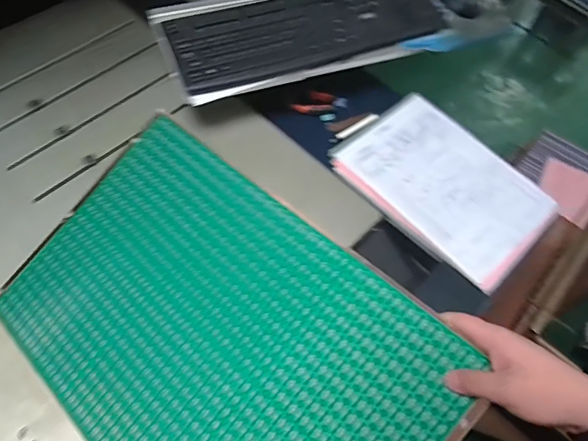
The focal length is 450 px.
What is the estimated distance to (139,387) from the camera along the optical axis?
489mm

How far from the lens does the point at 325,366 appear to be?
0.446 meters

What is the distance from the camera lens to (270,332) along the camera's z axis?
1.548 feet

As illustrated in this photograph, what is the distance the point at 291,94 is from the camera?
2.580 feet

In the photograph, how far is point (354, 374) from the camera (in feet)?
1.423

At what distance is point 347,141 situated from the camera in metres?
0.754

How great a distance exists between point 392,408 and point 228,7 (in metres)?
0.627

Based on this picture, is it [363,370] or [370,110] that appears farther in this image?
[370,110]

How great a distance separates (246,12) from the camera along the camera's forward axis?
712mm

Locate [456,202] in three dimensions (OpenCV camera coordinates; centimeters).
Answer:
(25.4, -2.8, 69.9)

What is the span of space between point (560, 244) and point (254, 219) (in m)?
0.792

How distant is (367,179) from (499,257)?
0.744 feet

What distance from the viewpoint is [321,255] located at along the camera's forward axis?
1.560ft

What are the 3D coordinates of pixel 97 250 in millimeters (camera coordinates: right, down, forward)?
(-249, 38, 560)

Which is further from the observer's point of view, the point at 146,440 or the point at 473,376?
the point at 146,440

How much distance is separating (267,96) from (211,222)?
32.5 centimetres

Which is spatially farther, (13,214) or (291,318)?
(13,214)

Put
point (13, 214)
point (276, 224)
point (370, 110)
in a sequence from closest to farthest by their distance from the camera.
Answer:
point (276, 224) → point (13, 214) → point (370, 110)

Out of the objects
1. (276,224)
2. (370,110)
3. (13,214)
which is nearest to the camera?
(276,224)

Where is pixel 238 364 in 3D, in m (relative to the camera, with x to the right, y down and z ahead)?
(-0.059, 0.153, 0.471)

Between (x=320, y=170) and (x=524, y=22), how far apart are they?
2325 millimetres

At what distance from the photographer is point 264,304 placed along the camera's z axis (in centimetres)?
48.3

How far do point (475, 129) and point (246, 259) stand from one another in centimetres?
189.2
